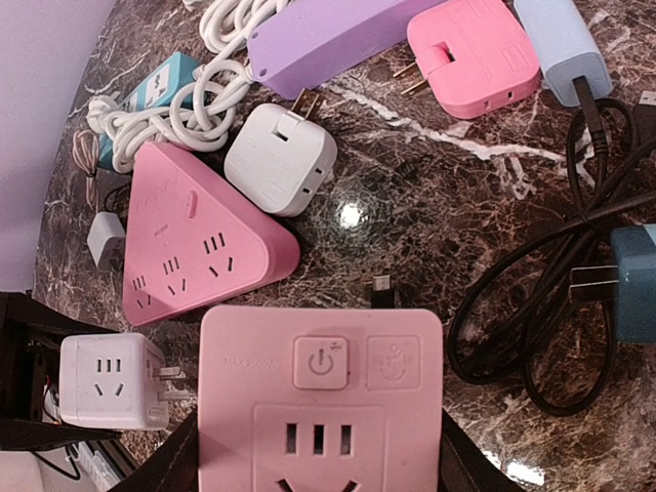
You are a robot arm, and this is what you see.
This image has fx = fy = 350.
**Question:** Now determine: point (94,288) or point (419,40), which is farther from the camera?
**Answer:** That's point (94,288).

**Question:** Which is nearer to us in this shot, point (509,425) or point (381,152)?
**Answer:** I'd say point (509,425).

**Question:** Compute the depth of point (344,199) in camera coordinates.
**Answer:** That's 7.3 inches.

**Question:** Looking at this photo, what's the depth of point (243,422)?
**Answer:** Its depth is about 3.0 inches.

